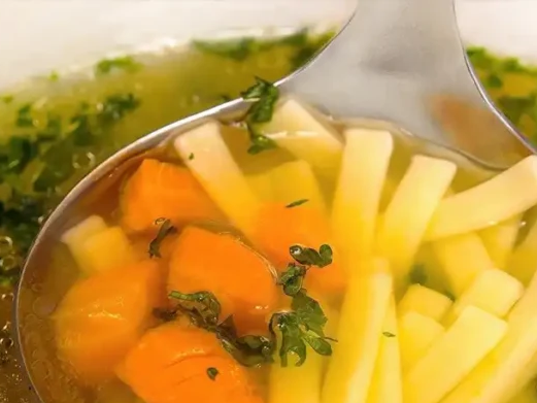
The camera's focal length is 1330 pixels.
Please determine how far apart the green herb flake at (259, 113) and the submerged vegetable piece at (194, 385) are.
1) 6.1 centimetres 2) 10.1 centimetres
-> 1)
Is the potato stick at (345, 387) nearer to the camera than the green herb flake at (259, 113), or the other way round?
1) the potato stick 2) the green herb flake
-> 1)
